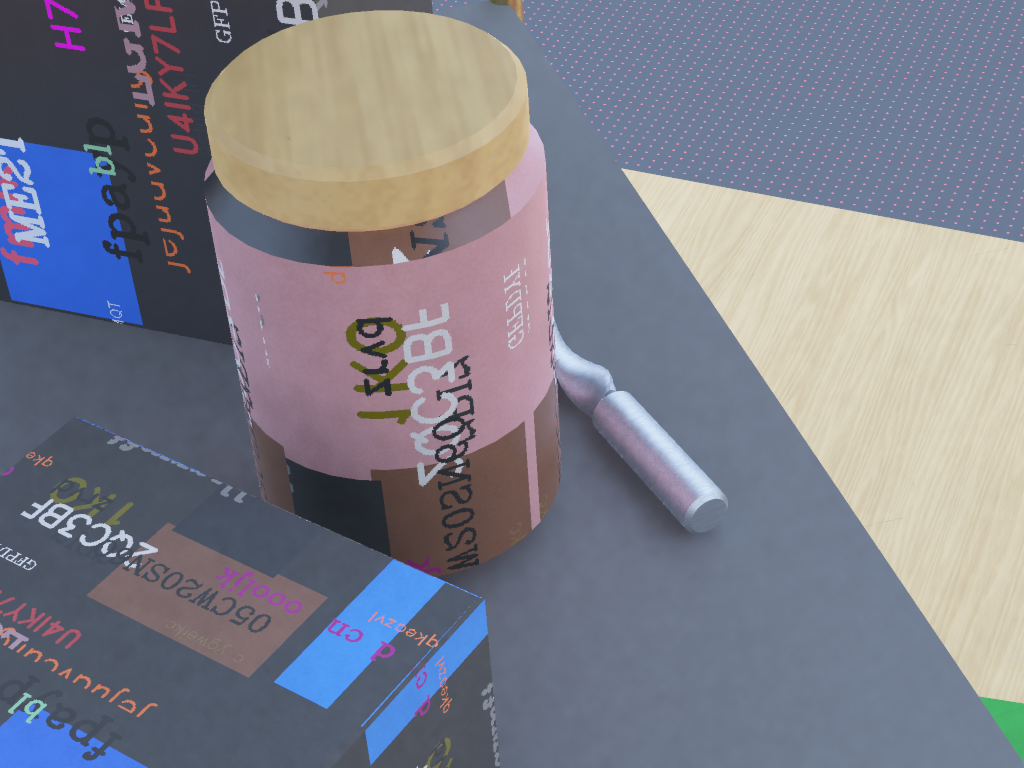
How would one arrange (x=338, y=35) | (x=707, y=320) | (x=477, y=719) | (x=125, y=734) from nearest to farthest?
(x=125, y=734), (x=477, y=719), (x=338, y=35), (x=707, y=320)

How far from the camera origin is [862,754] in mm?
390

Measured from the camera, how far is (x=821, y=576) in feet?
1.41

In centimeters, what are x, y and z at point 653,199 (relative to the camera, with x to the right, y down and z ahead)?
(8.0, -10.5, 107.5)

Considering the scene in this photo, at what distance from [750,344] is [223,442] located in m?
0.53

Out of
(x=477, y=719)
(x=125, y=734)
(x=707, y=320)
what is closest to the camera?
(x=125, y=734)

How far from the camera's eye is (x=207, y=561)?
356 millimetres

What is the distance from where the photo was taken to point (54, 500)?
372 millimetres

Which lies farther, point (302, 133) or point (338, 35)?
point (338, 35)

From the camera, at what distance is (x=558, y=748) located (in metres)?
0.40

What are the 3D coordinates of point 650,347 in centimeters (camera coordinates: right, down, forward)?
(3.6, -1.0, 49.8)

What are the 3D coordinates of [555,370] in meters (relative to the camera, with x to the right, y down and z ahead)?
(0.010, -0.003, 0.433)

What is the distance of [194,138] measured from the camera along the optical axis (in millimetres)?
467

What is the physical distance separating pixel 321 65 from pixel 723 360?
148mm

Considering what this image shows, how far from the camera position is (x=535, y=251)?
0.40m

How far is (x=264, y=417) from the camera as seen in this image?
0.41m

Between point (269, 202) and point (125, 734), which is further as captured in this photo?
point (269, 202)

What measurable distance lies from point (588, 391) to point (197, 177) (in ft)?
0.36

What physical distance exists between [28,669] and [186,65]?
17.2 centimetres

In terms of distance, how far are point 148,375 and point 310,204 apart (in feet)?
0.48

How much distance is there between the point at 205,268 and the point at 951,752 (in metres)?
0.23

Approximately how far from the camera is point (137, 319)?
0.51 metres

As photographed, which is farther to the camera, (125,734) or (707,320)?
(707,320)
